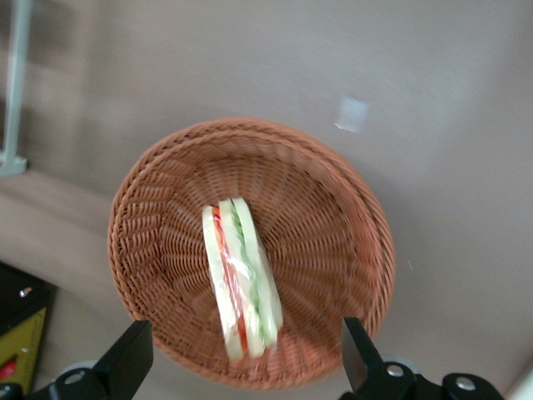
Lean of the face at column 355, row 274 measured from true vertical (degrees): 30 deg
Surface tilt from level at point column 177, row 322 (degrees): 61 deg
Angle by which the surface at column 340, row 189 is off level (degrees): 67 deg
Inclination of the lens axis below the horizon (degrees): 74 deg
